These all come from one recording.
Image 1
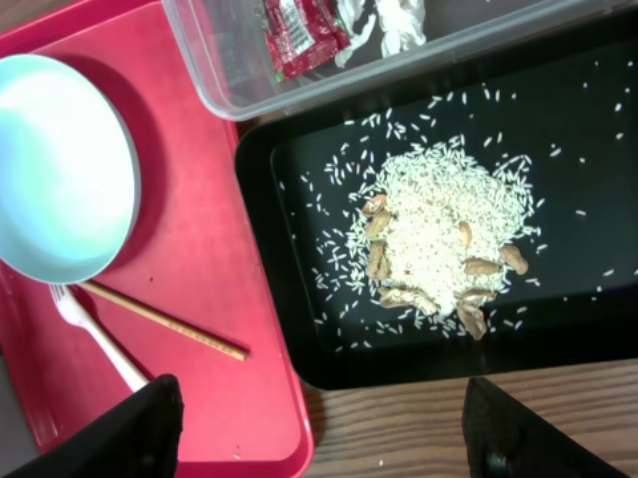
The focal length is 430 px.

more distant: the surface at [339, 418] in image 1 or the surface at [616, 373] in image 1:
the surface at [339, 418] in image 1
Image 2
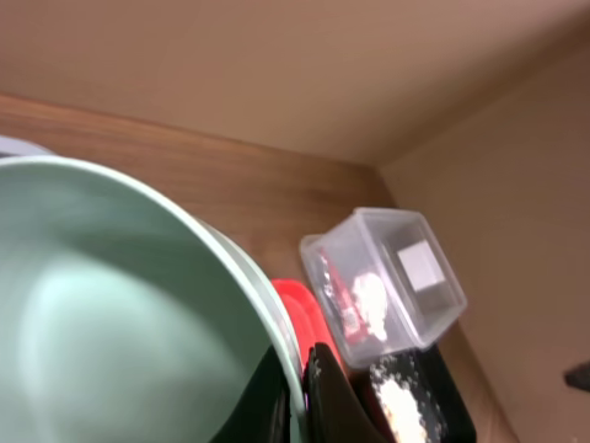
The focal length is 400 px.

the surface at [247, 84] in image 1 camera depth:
25.2 cm
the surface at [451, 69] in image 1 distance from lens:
26.1 cm
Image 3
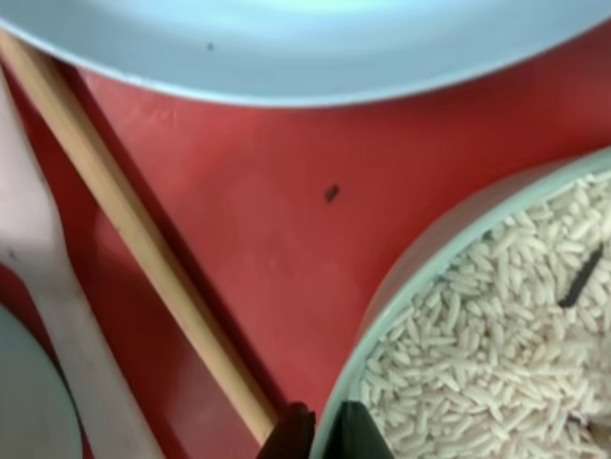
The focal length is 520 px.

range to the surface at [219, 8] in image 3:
9.5 cm
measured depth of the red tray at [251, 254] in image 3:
11.6 cm
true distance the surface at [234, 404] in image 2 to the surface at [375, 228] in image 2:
54.0 cm
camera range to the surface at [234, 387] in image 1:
36.8 cm
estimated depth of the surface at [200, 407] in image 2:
11.7 cm
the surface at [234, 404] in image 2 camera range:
11.9 cm
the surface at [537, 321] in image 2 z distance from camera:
84.3 cm
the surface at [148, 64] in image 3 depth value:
8.8 cm
